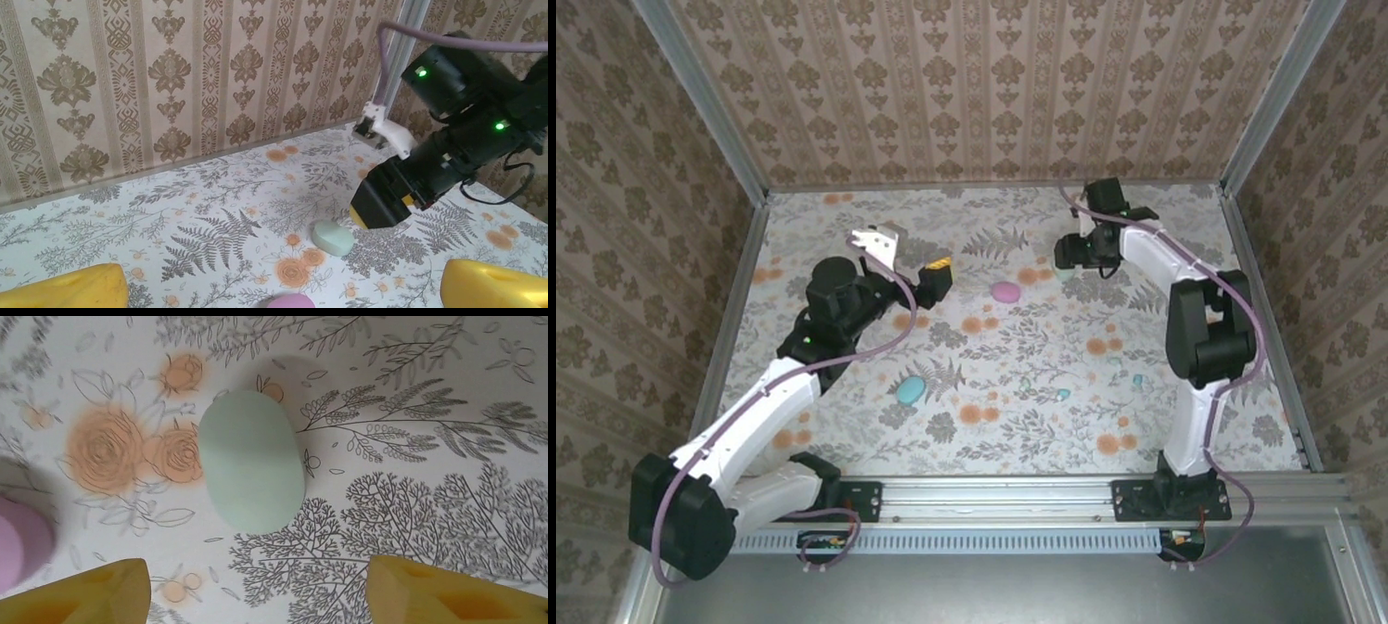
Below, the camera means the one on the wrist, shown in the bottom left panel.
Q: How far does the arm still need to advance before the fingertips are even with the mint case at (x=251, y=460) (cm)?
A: 5.8 cm
